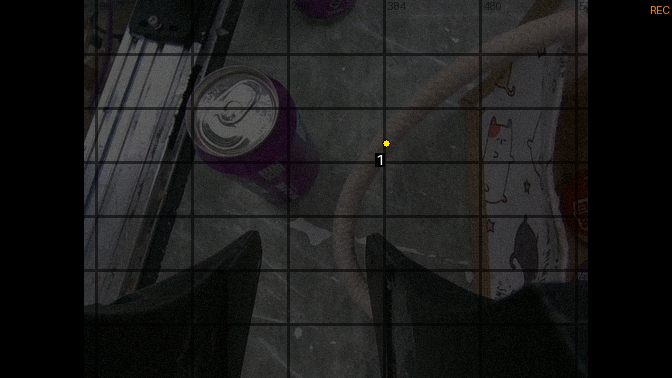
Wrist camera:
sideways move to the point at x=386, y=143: 3 cm right
